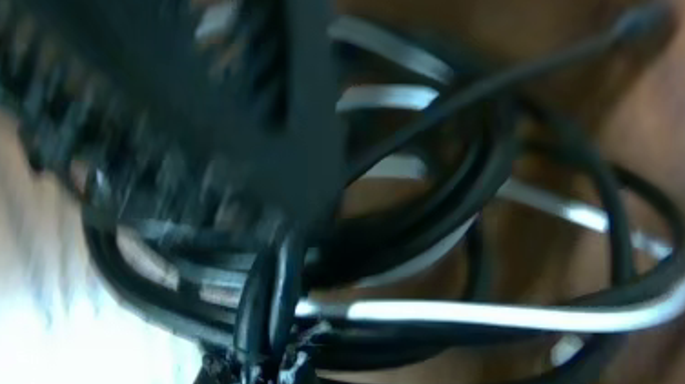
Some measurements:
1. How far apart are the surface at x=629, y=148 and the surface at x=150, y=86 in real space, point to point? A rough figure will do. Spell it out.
Fifteen centimetres.
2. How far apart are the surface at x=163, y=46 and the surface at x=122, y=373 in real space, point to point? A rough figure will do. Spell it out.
Fourteen centimetres.
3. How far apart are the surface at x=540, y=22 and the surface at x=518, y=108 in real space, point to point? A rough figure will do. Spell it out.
Three centimetres.
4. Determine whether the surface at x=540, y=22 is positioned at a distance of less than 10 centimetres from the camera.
No.
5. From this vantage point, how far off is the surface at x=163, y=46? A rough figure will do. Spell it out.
Seven centimetres.
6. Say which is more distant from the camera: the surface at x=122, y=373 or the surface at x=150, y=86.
The surface at x=122, y=373.
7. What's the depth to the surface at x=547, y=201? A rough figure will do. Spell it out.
Seventeen centimetres.
